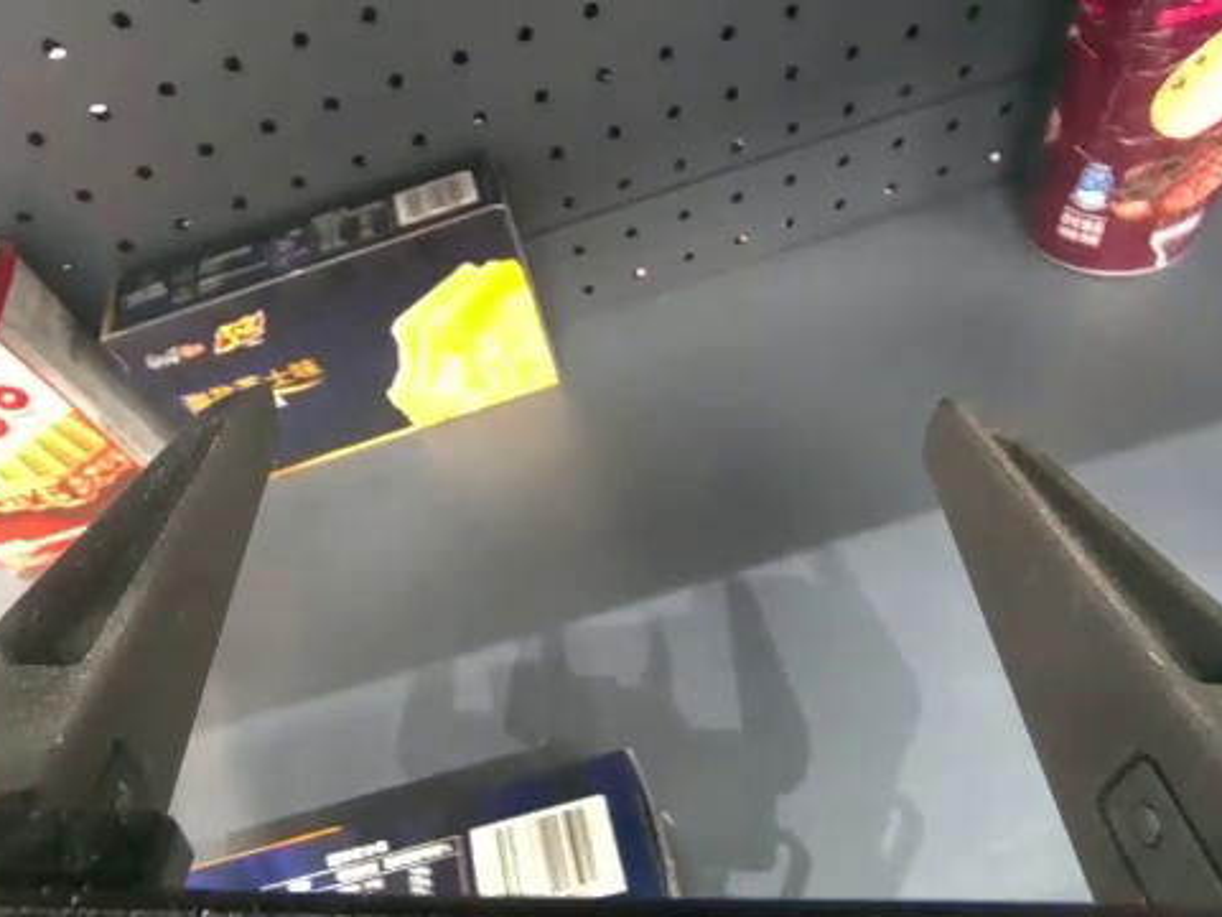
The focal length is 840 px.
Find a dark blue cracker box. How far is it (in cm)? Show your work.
Location: (362, 309)
Opposite edges: (141, 393), (526, 268)
Size in the image = sqrt((526 - 141)^2 + (393 - 268)^2) = 405 px
True size ≈ 16.0 cm
Distance = focal length * true size / size in the image = 840 * 16.0 / 405 = 33.2 cm
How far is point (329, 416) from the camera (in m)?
0.368
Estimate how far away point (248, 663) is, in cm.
33.7
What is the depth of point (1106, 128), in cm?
30.9
